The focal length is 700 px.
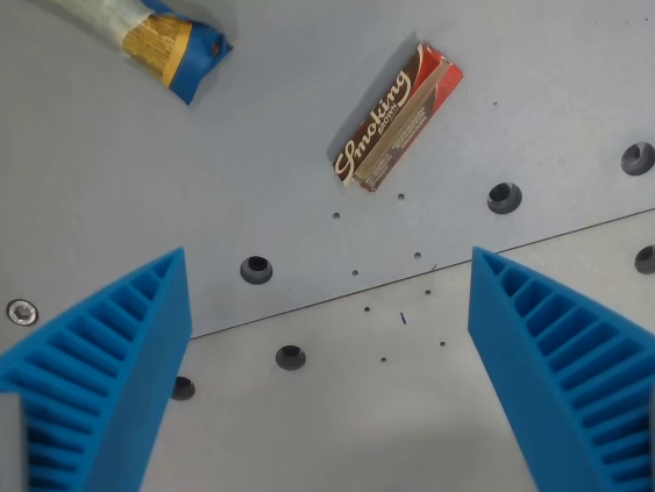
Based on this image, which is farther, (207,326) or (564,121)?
(207,326)

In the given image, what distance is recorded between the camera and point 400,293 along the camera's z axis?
40.1 centimetres

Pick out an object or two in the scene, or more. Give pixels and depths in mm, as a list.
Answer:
- grey worktop (90, 171): 367 mm
- blue bag (142, 27): 309 mm

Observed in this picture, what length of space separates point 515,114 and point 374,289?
12.1cm

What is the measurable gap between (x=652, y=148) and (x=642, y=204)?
0.101 feet

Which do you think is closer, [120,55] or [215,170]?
[120,55]

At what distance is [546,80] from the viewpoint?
353mm

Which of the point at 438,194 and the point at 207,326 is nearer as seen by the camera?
the point at 438,194

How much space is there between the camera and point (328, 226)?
0.383m

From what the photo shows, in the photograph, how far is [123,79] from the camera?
34.9 centimetres

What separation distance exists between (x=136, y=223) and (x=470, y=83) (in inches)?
7.44

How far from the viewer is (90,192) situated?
0.372 meters

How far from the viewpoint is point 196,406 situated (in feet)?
1.414

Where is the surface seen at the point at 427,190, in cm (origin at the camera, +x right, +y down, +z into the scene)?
(5.3, -3.0, 37.5)

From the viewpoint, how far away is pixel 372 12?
33.8 cm

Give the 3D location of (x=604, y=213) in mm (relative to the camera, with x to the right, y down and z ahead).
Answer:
(150, -18, 383)

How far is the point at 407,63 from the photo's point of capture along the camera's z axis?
0.342 metres

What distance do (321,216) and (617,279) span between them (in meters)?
0.172
